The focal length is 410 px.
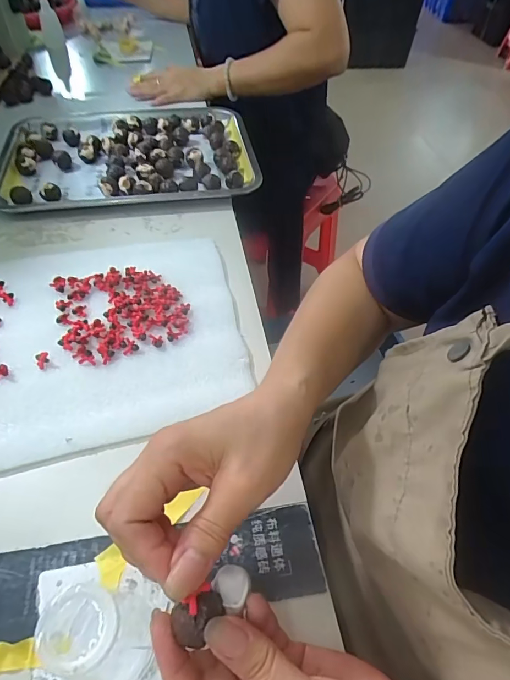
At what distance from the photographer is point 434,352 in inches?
9.45

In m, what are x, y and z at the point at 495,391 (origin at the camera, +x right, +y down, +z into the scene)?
(0.122, 0.027, 0.209)

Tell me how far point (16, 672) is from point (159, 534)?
146mm

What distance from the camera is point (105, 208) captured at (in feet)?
1.738

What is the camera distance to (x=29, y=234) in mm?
506

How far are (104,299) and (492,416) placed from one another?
0.361 m

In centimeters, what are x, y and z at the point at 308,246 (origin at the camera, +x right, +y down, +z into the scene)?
(18.9, -32.3, 146.0)

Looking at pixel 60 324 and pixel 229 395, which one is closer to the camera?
pixel 229 395

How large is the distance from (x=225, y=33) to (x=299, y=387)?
0.855 meters

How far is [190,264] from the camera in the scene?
1.526 feet

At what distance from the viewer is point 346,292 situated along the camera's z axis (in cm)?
33.0

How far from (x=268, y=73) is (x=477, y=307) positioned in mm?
664

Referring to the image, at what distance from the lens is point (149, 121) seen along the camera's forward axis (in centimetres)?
66.8

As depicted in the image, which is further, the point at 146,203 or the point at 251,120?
the point at 251,120

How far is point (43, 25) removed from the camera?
0.912 meters

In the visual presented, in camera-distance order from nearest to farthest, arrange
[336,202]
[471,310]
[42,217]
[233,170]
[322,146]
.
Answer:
[471,310] → [42,217] → [233,170] → [322,146] → [336,202]

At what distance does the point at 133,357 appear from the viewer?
1.242 ft

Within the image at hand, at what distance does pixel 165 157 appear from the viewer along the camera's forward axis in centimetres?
59.6

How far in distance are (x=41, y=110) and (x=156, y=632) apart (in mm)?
851

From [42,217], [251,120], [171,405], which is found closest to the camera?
[171,405]

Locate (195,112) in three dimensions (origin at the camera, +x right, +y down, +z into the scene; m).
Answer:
(-0.098, -0.372, 0.694)

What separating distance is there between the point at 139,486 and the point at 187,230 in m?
0.386

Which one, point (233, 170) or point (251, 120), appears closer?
point (233, 170)
